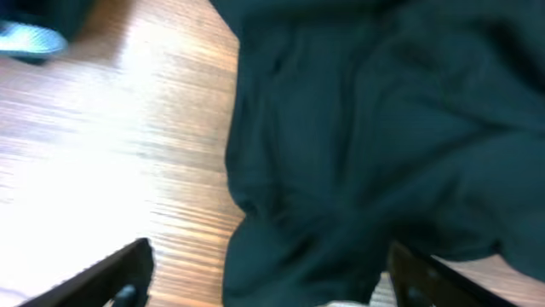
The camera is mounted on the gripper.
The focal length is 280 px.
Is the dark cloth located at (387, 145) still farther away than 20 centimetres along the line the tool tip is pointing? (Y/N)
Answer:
N.
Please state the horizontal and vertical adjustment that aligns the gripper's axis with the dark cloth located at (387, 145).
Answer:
10.4 centimetres right, then 3.1 centimetres down.
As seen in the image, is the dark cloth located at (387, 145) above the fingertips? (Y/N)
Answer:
Y.
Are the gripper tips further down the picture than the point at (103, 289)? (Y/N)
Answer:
N.
